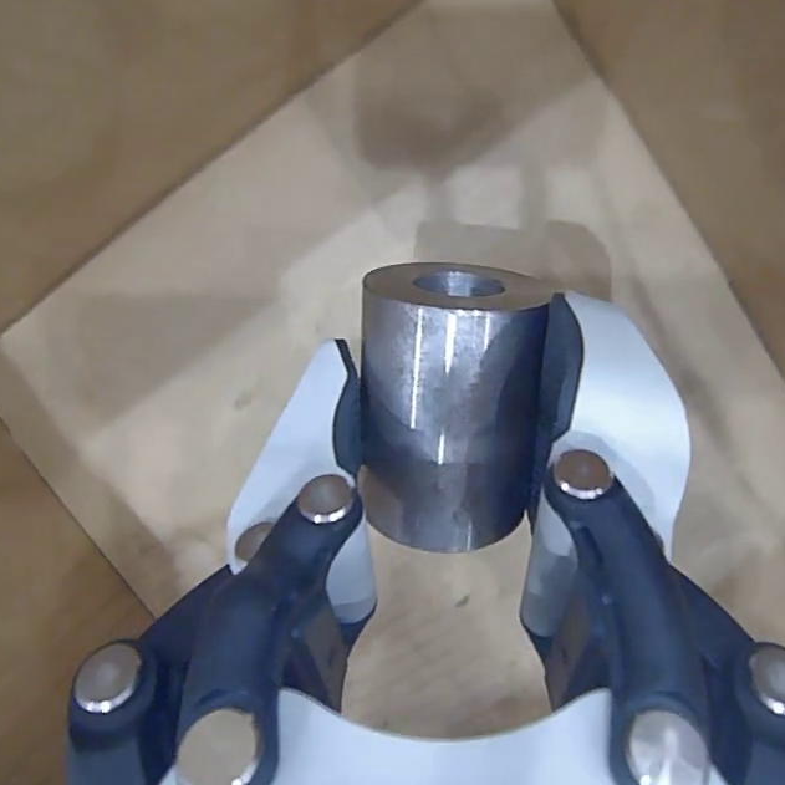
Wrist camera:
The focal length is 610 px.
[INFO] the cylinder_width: 0.03 m
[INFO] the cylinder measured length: 0.06 m
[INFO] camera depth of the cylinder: 0.11 m
